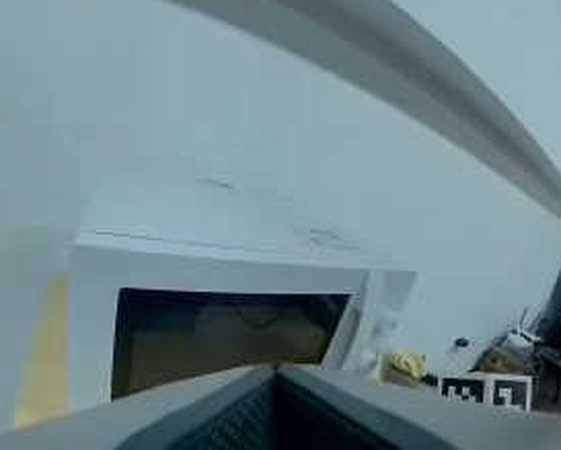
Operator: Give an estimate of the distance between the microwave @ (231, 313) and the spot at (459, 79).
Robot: About 97.2 cm
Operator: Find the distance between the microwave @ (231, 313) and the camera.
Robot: About 30.9 cm
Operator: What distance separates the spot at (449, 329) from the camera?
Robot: About 149.2 cm
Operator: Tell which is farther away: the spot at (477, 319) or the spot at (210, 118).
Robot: The spot at (477, 319)
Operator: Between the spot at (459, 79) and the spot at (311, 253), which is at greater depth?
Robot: The spot at (459, 79)
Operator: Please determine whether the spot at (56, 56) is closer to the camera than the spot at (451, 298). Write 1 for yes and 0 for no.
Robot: 1
